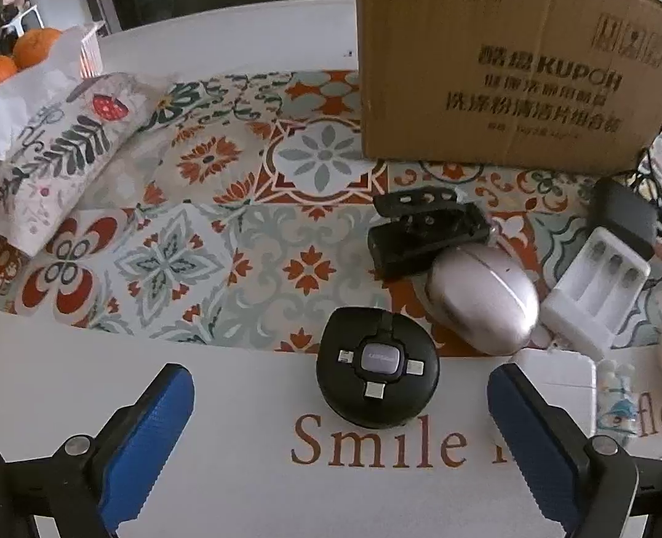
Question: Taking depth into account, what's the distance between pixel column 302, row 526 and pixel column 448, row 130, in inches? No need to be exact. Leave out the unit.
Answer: 9

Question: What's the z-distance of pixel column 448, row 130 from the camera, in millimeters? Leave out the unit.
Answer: 224

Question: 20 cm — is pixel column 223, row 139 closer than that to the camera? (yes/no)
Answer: No

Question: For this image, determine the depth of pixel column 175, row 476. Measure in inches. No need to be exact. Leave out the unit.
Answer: 6

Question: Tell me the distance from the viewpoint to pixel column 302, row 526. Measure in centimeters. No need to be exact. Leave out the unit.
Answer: 14

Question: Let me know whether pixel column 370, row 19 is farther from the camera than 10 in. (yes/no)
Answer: No

